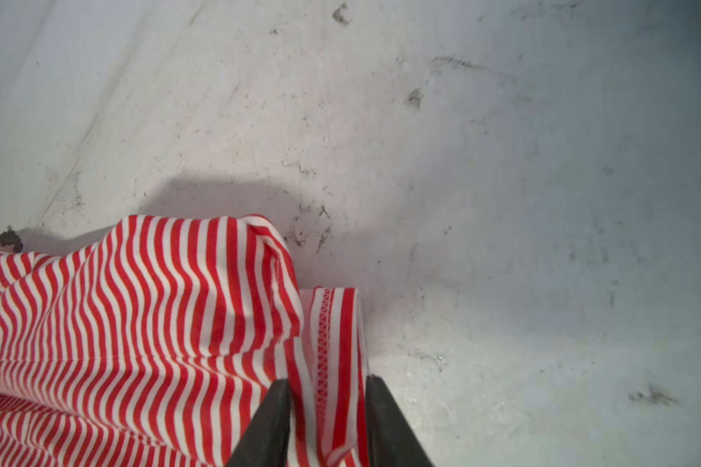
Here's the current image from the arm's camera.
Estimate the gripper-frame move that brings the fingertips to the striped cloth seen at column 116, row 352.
left by 0.118 m, down by 0.040 m, forward by 0.052 m
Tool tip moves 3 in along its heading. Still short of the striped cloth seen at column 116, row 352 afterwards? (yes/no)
no
